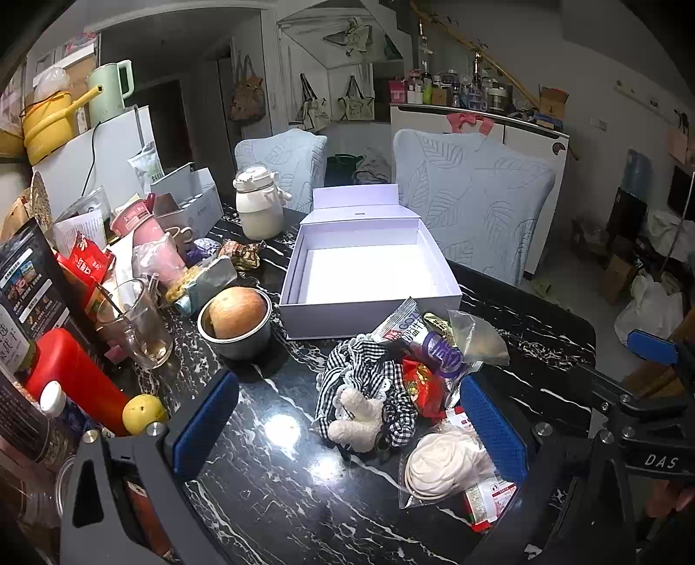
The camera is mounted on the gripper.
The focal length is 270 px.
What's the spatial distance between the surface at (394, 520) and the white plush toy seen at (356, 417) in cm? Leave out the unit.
10.6
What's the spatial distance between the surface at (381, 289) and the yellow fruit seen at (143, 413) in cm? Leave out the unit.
35.9
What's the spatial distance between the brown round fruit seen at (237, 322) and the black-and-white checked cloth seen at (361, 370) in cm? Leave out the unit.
14.5
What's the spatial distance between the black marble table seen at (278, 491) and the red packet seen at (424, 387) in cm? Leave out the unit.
17.0
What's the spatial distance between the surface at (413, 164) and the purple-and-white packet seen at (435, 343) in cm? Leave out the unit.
57.0
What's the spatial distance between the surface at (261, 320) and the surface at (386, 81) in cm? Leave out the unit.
278.8
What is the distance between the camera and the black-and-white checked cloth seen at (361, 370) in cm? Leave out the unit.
23.7
